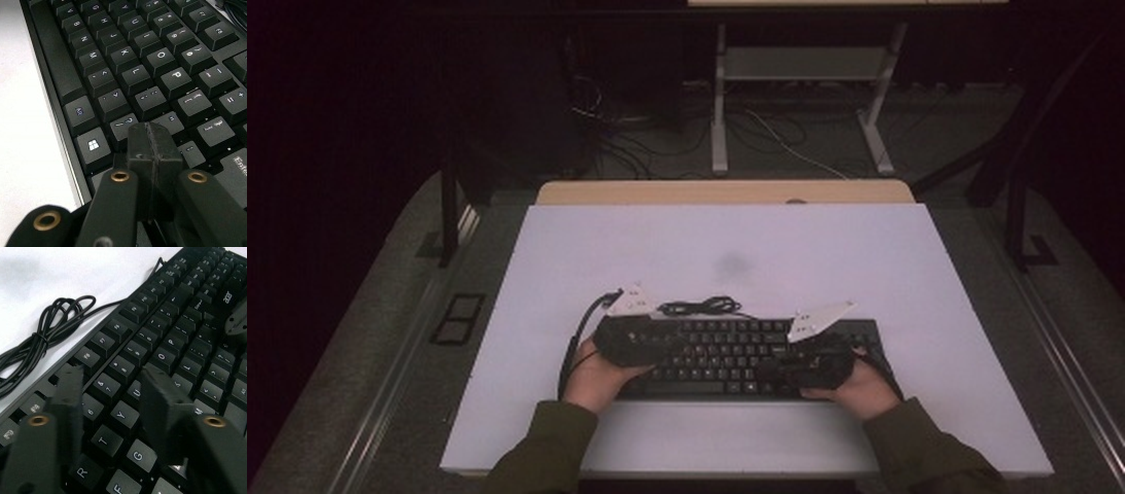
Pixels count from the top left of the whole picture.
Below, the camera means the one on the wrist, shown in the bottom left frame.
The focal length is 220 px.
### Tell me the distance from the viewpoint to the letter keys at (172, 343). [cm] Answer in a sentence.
Looking through the camera, the letter keys at (172, 343) is about 17.7 cm away.

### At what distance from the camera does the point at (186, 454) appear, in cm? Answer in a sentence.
From the viewpoint of this photo, the point at (186, 454) is 7.4 cm away.

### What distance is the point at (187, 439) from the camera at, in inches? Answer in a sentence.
Looking through the camera, the point at (187, 439) is about 2.8 in away.

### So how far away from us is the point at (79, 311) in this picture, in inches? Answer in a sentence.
The point at (79, 311) appears at a camera distance of 7.8 in.

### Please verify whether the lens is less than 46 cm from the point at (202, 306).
Yes

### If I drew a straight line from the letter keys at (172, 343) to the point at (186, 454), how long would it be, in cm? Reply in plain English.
Straight-line distance, the letter keys at (172, 343) to the point at (186, 454): 11.5 cm.

